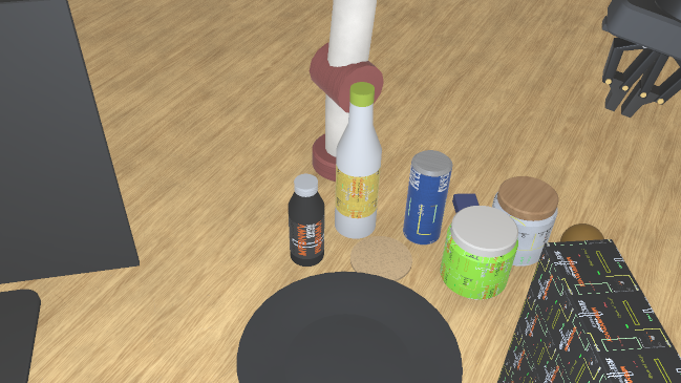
the coaster at (381,257) range from camera = 89.4 centimetres
the can at (426,196) range from camera = 85.6 centimetres
the plate at (349,367) range from camera = 75.9 centimetres
